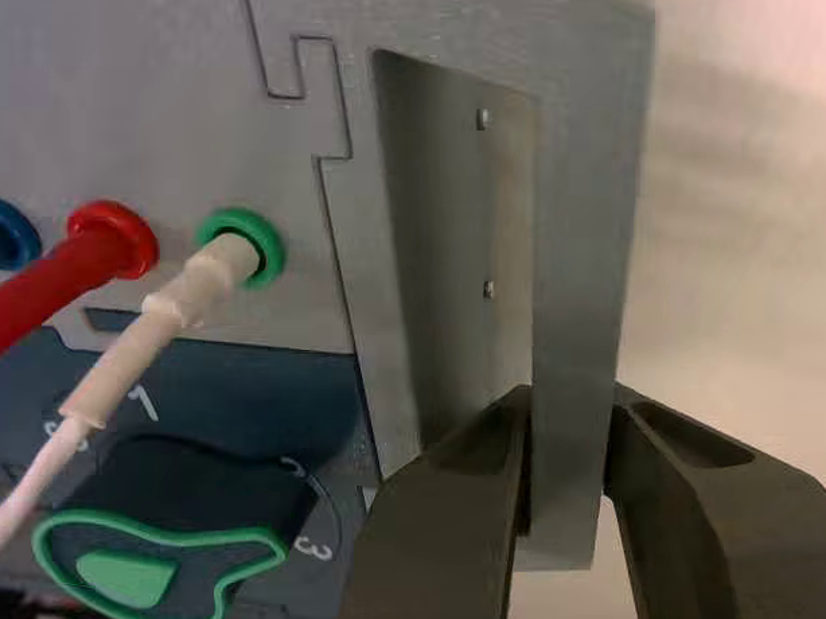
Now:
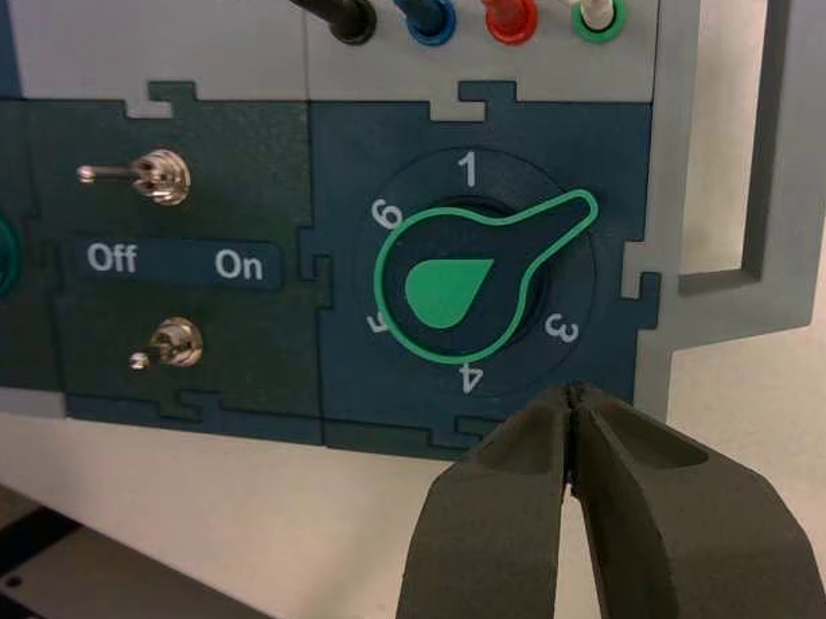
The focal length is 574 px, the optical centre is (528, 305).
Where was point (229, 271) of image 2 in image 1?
out of view
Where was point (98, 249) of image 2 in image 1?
out of view
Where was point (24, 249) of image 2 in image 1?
out of view
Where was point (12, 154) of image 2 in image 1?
out of view
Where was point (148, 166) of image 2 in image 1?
out of view
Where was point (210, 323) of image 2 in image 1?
out of view
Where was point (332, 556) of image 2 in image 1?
hidden
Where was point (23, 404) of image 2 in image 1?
out of view
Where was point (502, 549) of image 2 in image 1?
on the gripper
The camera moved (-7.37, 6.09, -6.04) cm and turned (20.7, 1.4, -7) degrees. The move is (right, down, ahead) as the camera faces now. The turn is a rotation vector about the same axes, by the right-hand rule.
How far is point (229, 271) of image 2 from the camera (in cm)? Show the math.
Match in image 1: out of view, so can't triangulate
Estimated depth ~ 18.2 cm
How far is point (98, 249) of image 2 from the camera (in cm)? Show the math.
Match in image 1: out of view, so can't triangulate
Estimated depth ~ 18.8 cm
